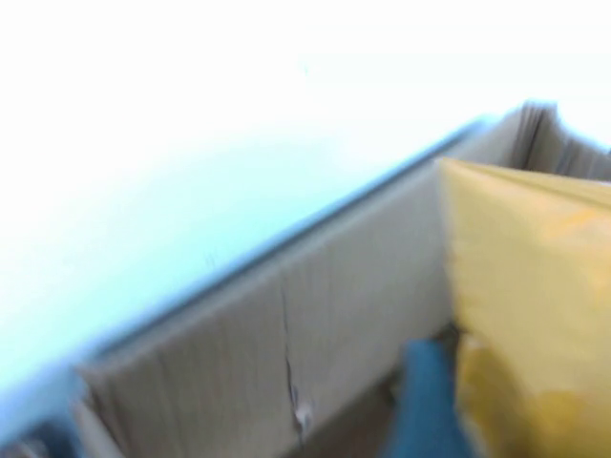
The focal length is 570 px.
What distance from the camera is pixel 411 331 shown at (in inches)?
15.72

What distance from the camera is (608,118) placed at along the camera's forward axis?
0.43m

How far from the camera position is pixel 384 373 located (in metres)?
0.41

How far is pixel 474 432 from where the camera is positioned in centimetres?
7.6

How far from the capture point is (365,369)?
0.39m

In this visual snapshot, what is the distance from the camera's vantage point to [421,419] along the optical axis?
8.0 centimetres

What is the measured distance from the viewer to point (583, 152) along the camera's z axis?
350mm

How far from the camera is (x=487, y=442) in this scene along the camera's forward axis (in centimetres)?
7.4

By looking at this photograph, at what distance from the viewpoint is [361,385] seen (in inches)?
15.65
